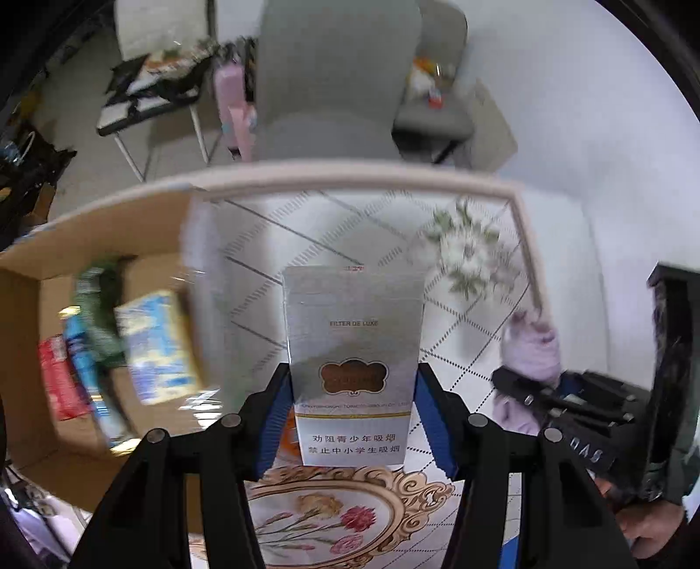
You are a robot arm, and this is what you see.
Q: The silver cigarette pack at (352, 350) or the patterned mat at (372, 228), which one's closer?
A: The silver cigarette pack
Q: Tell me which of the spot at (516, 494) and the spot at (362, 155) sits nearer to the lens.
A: The spot at (516, 494)
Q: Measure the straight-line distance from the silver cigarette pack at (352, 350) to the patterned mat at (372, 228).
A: Around 22.2 centimetres
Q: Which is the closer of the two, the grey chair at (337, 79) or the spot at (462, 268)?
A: The spot at (462, 268)
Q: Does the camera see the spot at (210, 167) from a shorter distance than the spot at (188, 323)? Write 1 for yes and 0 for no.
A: 0
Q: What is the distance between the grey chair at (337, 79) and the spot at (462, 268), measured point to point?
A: Around 57.0 centimetres
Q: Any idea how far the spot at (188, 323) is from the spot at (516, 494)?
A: Around 53.8 centimetres
